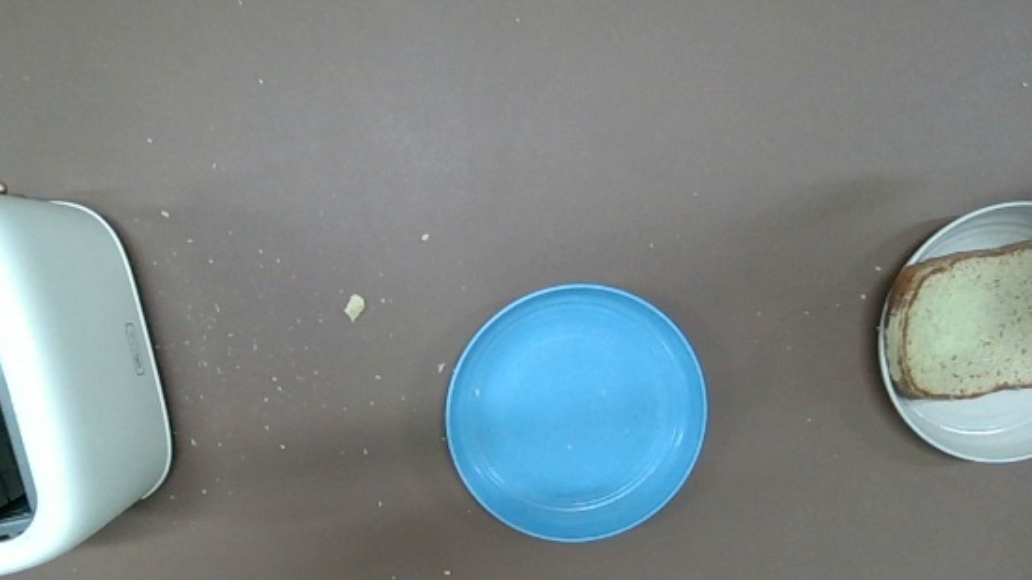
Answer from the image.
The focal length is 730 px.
Is the blue plate @ (575,419) more than 30 cm in width?
no
How far is the bread slice @ (959,308) from me, looking through this camera, in cm? Digits only.
53.2
Estimate the distance that separates the toaster @ (8,293) and the blue plate @ (575,419). Give it in cm. Digits only.
39.1
